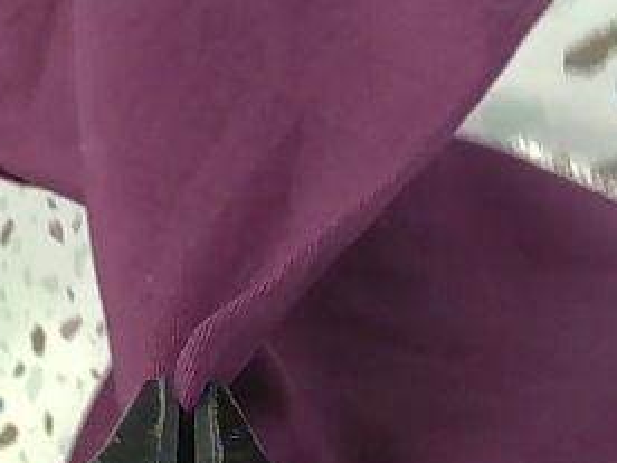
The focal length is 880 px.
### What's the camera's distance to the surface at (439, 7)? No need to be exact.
Roughly 20 cm from the viewpoint.

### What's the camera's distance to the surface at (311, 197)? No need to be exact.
Roughly 18 cm from the viewpoint.

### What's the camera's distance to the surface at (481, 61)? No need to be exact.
Roughly 19 cm from the viewpoint.

